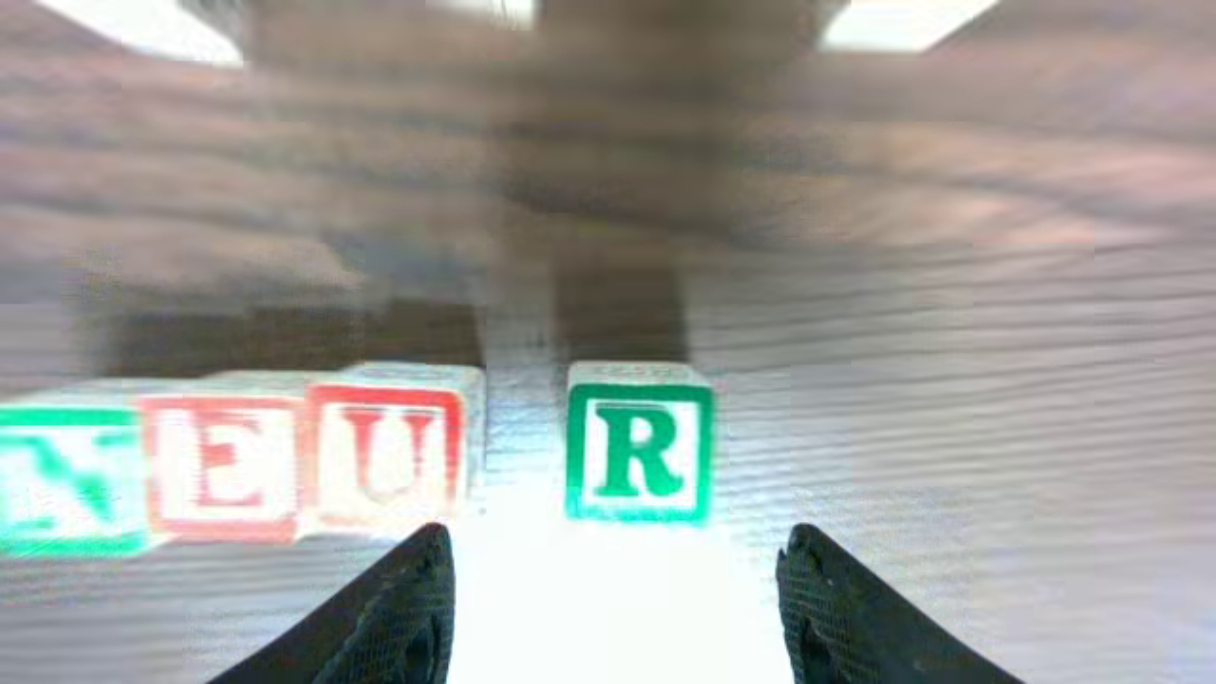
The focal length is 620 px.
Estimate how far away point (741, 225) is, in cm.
13.6
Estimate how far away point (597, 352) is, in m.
0.138
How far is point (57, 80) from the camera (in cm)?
12.6
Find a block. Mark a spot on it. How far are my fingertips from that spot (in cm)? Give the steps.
Where the fingertips would meet: pixel (605, 561), depth ≈ 9.5 cm
Block: pixel (639, 428), depth ≈ 10.9 cm
Forward = object depth - fingertip depth = 10.9 - 9.5 = 1.4 cm
Right of the fingertips ≈ 0.6 cm
Down from the fingertips ≈ -1.9 cm
Total distance = √(forward² + right² + down²) = √(1.4² + 0.6² + (-1.9)²) = 2.4 cm
